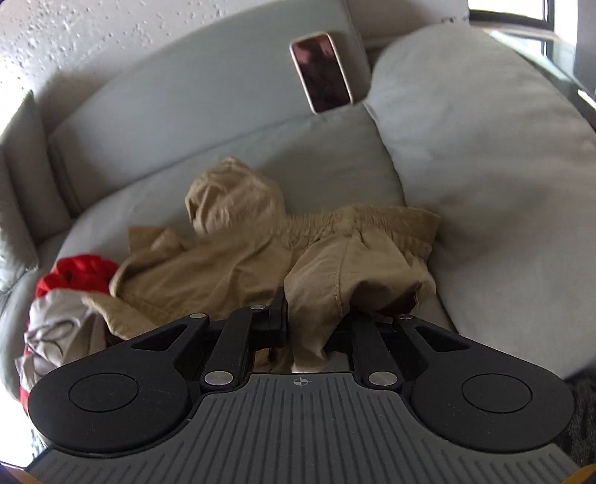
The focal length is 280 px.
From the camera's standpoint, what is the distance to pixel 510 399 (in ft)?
0.14

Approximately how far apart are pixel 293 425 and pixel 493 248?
0.795 ft

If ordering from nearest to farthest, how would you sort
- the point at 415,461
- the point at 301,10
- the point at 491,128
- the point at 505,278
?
the point at 415,461 < the point at 505,278 < the point at 491,128 < the point at 301,10

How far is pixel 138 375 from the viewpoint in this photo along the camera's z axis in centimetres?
5.4

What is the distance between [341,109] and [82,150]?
0.67 metres

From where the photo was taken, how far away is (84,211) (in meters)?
0.61

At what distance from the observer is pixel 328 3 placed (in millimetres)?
349

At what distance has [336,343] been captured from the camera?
92 mm

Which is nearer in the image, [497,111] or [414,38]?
[497,111]

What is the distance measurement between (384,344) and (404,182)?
0.969 ft

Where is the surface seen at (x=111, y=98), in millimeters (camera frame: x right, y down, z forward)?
(-446, -325, 462)

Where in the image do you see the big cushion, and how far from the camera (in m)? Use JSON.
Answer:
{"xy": [484, 156], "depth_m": 0.253}

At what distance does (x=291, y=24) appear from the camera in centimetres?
37.1

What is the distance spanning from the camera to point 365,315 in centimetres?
9.1

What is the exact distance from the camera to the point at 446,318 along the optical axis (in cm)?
21.5

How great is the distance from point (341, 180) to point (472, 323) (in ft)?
0.79

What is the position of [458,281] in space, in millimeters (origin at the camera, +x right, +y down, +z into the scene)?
(139, 38, 225)

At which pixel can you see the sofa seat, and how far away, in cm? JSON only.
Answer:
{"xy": [231, 148], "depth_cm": 49.8}

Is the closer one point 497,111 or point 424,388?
point 424,388
